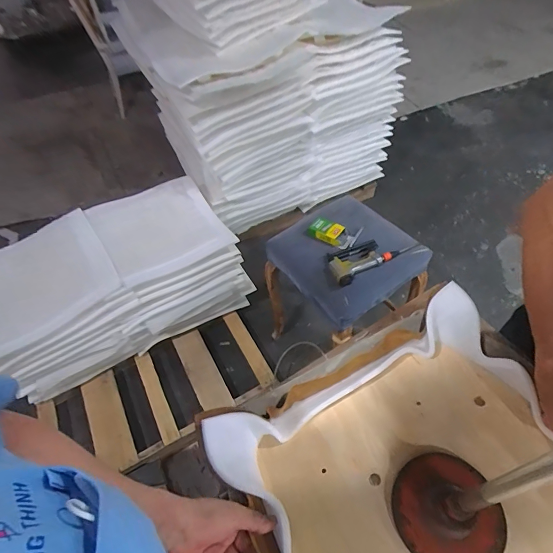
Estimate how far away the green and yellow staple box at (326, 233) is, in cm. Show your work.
Opposite edges: (307, 229), (340, 242)
True span ≈ 13.1 cm
Apparent span = √((340 − 307)² + (242 − 229)²) = 35 px
Focal length ≈ 380 px
Depth = focal length × true span ÷ apparent span = 380 × 13.1 ÷ 35 = 142.2 cm
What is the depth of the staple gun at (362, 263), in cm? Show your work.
Opposite edges: (339, 286), (399, 251)
True span ≈ 23.7 cm
Apparent span = √((399 − 339)² + (286 − 251)²) = 69 px
Depth = focal length × true span ÷ apparent span = 380 × 23.7 ÷ 69 = 130.5 cm
